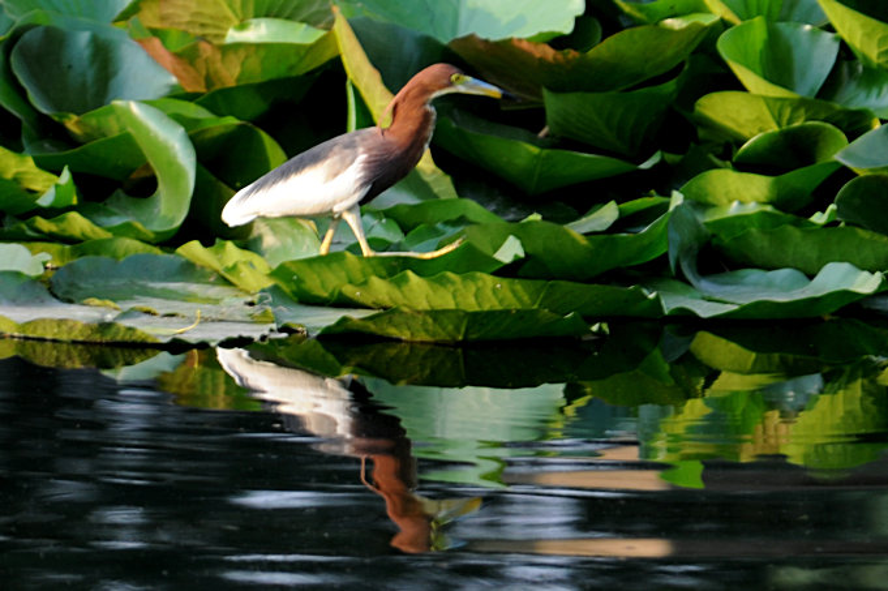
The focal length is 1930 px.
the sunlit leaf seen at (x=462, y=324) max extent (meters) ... 0.33
